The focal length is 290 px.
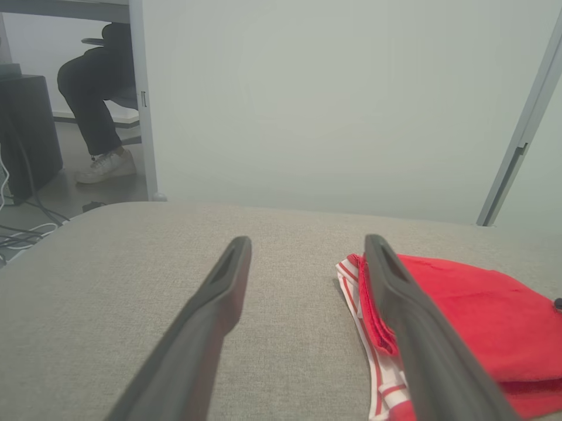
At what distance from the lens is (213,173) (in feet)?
2.825

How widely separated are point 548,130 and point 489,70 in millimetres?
271

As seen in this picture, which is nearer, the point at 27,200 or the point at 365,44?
the point at 365,44

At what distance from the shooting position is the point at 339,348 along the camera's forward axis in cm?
24.3

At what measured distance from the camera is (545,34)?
652 mm

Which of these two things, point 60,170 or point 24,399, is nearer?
point 24,399

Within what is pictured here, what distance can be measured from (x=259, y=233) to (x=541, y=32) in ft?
2.894

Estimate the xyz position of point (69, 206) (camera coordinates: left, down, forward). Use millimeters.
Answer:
(990, -16, 1426)

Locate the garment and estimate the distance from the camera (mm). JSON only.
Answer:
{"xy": [494, 316], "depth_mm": 232}

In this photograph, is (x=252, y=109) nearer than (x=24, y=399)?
No

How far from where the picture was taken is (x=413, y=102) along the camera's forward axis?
2.444 ft

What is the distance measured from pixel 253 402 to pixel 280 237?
0.775ft

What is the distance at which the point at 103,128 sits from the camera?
1582 mm

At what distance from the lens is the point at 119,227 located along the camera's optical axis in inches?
16.72

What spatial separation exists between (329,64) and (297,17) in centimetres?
12.7

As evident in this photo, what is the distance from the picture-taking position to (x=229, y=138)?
0.821 m

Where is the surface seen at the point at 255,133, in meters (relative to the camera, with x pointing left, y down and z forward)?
(0.068, -0.213, 0.810)

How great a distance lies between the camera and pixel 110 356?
9.06 inches
